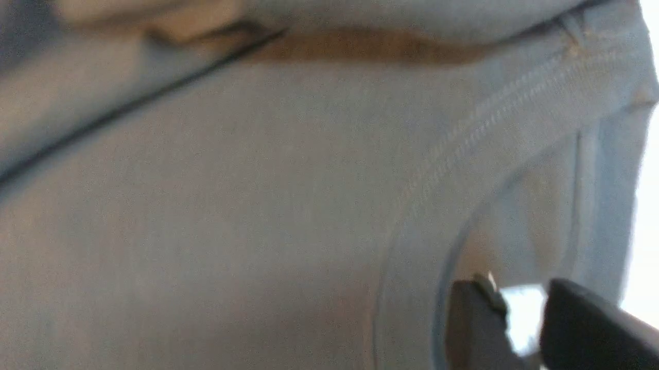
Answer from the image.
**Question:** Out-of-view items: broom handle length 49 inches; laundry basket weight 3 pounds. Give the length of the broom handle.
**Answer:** The broom handle is 49 inches long.

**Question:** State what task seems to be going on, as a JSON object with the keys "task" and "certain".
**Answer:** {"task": "handling a piece of fabric, possibly a garment", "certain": false}

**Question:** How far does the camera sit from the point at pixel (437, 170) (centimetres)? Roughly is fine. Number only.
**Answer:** 17

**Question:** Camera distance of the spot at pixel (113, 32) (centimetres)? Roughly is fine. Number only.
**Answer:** 17

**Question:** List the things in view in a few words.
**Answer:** grey stitched fabric, dark gripper tips, white surface

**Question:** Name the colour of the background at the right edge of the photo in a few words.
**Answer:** white

